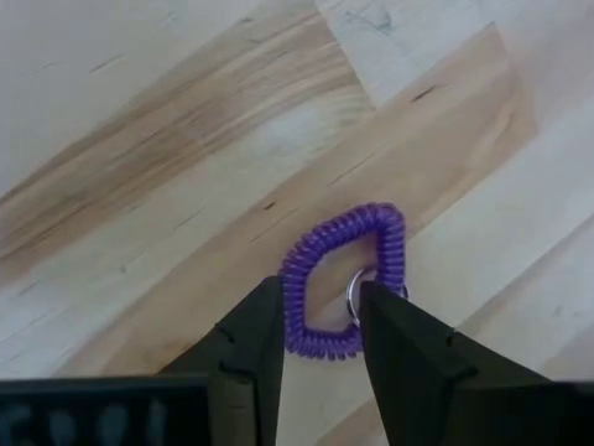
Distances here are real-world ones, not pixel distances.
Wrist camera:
Measure point (400,310) to point (76,352), straight line. Reply in plain English.
Answer:
9.5 centimetres
Which is the far one, point (454,144) or point (144,175)? Reply in plain English.
Answer:
Point (454,144) is further.
What's the depth of point (62,217) in this frame? Reply in plain English.
Answer:
Looks like 10.7 centimetres.
